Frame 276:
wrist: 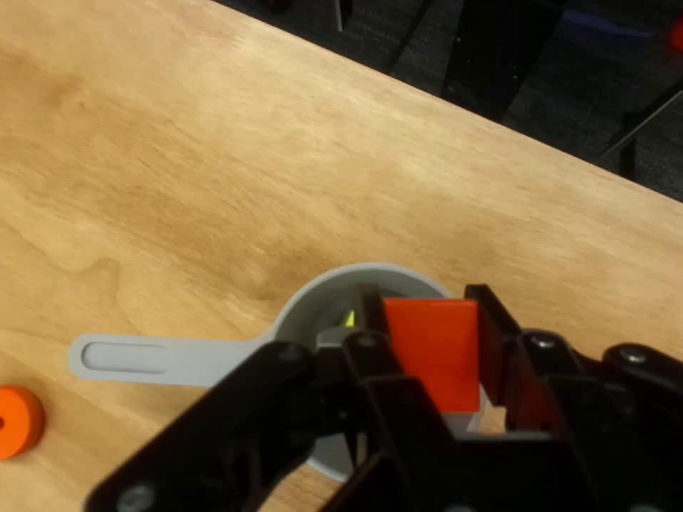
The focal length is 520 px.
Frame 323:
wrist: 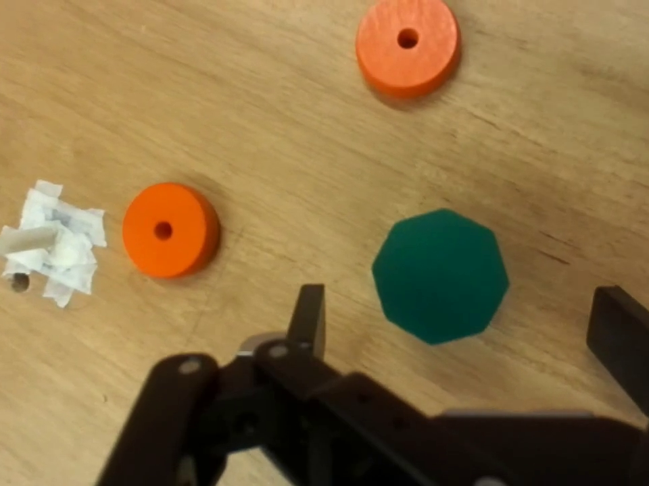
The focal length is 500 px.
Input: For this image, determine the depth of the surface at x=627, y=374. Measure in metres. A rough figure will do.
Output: The surface at x=627, y=374 lies at roughly 0.13 m from the camera.
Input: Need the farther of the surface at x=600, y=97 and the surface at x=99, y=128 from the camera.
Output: Checking the surface at x=600, y=97 against the surface at x=99, y=128, the farther from the camera turns out to be the surface at x=99, y=128.
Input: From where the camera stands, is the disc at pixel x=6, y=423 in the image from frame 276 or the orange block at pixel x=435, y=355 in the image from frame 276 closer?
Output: Comparing the disc at pixel x=6, y=423 in the image from frame 276 and the orange block at pixel x=435, y=355 in the image from frame 276, the smaller distance from the camera belongs to the orange block.
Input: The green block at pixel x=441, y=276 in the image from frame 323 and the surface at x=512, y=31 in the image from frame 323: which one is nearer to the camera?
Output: Comparing the green block at pixel x=441, y=276 in the image from frame 323 with the surface at x=512, y=31 in the image from frame 323, the nearer to the camera is the green block at pixel x=441, y=276 in the image from frame 323.
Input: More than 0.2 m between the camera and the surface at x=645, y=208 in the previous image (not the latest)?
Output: Yes.
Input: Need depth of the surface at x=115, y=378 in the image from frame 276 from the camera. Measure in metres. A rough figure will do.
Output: The distance between the lens and the surface at x=115, y=378 in the image from frame 276 is 0.21 m.
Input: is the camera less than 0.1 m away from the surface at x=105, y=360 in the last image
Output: No.
